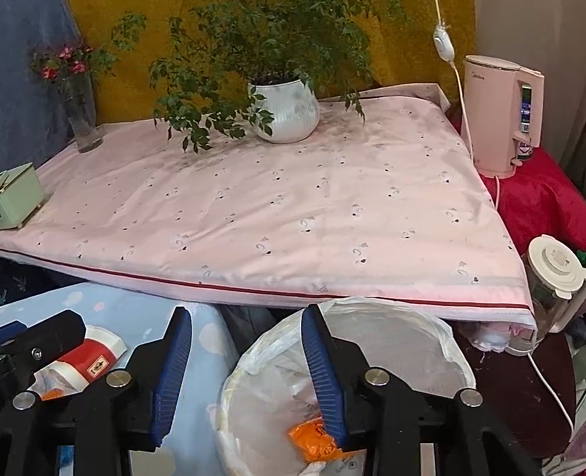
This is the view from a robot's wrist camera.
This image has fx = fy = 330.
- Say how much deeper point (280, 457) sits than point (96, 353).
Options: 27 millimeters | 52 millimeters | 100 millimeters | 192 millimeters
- 52 millimeters
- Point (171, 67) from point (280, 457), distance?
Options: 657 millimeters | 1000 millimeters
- 657 millimeters
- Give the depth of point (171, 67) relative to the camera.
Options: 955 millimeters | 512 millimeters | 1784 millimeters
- 512 millimeters
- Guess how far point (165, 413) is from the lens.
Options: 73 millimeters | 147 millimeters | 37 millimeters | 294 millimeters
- 73 millimeters
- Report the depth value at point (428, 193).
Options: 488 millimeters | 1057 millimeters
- 488 millimeters
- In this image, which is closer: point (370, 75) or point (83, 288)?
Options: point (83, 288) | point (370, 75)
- point (83, 288)
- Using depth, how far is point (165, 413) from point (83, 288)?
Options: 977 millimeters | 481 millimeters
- 481 millimeters
